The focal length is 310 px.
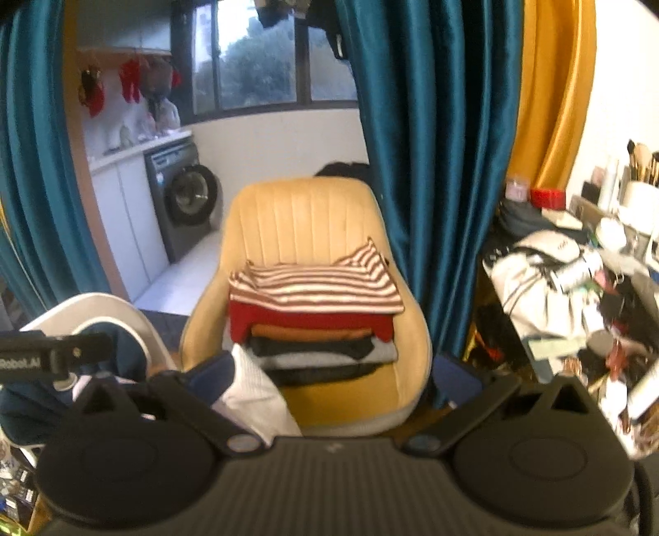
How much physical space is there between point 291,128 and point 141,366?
2.16 metres

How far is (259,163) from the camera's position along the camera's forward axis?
2322 millimetres

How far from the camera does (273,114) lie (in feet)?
6.94

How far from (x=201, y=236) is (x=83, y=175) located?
1.34 meters

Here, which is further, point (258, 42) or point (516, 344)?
point (258, 42)

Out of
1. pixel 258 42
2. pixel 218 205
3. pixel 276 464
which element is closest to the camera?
pixel 276 464

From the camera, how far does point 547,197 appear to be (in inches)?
24.71

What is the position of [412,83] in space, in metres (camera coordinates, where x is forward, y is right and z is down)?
(0.515, 0.162, -0.404)

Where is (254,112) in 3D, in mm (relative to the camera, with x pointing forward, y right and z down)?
(2160, -646, -1381)

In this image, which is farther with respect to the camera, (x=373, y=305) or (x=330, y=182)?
(x=330, y=182)

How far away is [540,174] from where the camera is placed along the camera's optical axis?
2.302 feet

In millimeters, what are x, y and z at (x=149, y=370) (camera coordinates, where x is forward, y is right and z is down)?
(496, -355, 171)

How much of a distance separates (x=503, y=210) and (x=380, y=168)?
33.4 centimetres

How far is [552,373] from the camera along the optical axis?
0.36 metres

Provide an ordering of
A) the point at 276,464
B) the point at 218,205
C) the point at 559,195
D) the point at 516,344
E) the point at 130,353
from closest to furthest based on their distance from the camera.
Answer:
the point at 276,464, the point at 130,353, the point at 559,195, the point at 516,344, the point at 218,205

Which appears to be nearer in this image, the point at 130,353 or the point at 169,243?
the point at 130,353

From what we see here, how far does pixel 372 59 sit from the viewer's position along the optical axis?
20.77 inches

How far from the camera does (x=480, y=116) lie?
1.844 ft

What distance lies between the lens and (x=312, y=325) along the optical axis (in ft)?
2.17

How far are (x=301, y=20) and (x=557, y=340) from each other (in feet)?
8.45

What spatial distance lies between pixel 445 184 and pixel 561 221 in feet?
1.02

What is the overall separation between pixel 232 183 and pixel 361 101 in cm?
204.0

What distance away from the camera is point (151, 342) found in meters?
0.53
